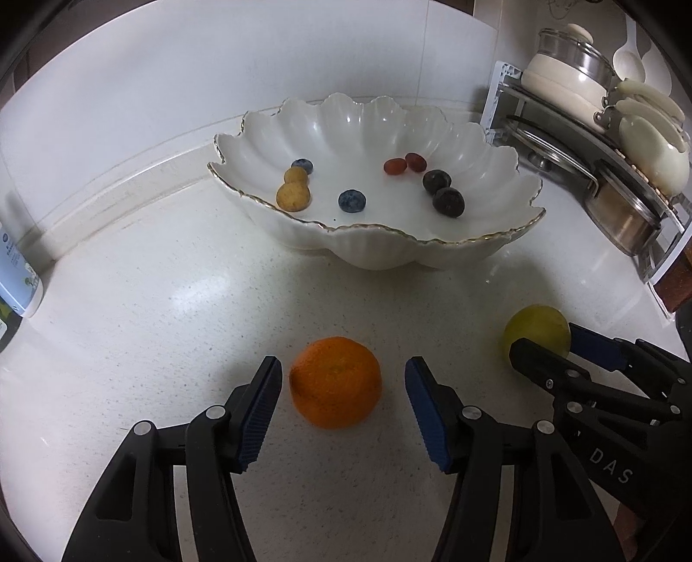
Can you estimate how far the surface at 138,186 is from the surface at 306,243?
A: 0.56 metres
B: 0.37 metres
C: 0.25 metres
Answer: C: 0.25 metres
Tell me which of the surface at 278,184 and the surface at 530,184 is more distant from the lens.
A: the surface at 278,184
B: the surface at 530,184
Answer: A: the surface at 278,184
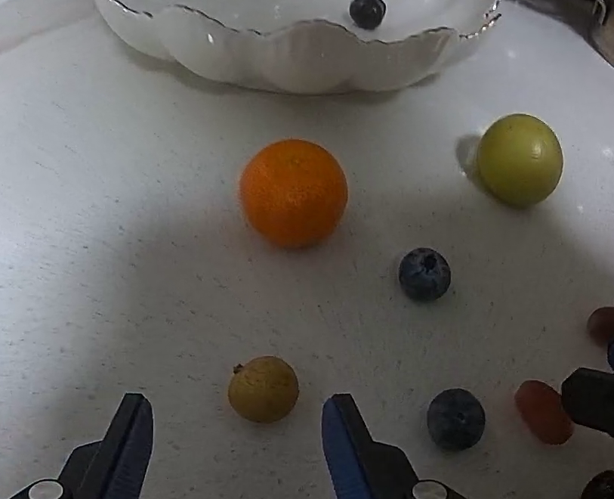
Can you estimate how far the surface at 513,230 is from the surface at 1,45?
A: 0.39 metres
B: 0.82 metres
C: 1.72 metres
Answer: A: 0.39 metres
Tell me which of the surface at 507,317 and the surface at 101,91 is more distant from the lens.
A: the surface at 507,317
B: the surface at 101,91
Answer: B: the surface at 101,91
